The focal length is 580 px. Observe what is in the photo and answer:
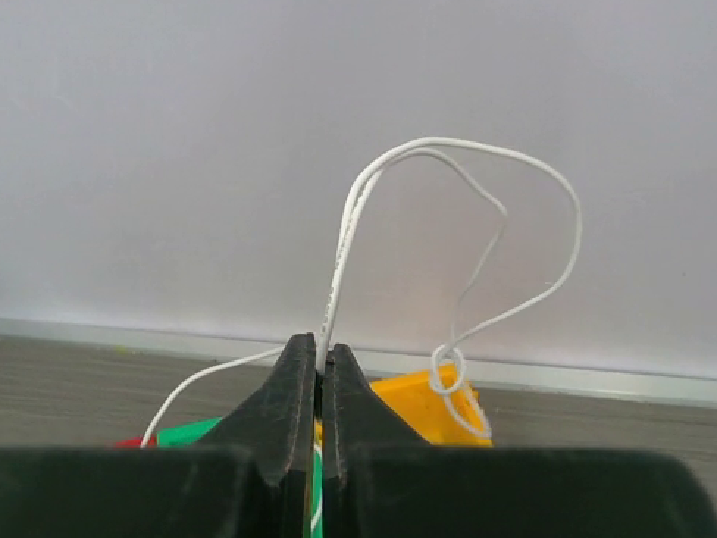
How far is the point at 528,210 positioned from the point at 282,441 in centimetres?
34.9

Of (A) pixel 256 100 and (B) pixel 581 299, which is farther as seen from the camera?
(B) pixel 581 299

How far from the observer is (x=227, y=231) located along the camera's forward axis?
0.47 m

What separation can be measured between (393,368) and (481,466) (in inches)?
20.27

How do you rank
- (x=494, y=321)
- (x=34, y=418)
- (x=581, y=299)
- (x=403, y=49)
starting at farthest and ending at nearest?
(x=34, y=418), (x=494, y=321), (x=581, y=299), (x=403, y=49)

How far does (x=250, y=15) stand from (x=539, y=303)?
1.008ft

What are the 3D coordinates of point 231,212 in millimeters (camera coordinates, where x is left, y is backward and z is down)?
(100, -448, -44)

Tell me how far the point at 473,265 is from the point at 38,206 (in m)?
0.37

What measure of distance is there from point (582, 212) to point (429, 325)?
177 mm

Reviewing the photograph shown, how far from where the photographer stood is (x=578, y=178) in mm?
374

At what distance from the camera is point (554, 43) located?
310mm

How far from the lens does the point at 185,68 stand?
35.5 cm

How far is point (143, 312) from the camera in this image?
58.5 centimetres

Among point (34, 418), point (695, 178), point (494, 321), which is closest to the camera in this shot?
point (695, 178)

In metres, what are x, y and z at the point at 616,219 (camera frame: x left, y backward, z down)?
(-0.172, -0.393, -0.033)

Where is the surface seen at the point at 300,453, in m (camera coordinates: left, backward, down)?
(0.008, -0.077, 0.025)

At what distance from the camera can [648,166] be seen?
359 millimetres

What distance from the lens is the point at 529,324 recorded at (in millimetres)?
495

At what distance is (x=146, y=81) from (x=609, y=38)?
27.4 centimetres

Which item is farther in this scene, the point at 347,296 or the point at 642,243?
the point at 347,296

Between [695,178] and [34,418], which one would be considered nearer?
[695,178]

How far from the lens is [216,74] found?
1.167ft

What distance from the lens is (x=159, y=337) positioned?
593 millimetres
